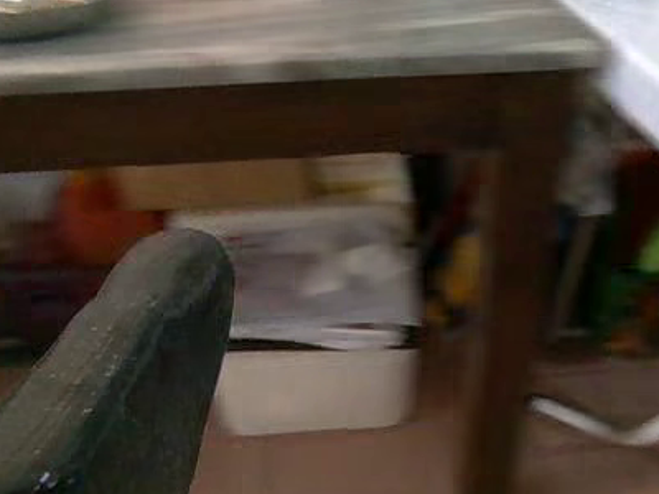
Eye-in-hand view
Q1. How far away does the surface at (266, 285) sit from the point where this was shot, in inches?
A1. It's 38.2 inches away.

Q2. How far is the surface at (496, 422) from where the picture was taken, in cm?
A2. Depth: 75.7 centimeters.

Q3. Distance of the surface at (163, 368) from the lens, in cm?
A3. Looks like 7.6 centimeters.

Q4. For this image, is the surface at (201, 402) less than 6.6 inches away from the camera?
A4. yep

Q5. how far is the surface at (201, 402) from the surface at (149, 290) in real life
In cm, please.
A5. Looks like 1.8 centimeters.

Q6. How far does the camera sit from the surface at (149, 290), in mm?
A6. 82 millimeters or so.

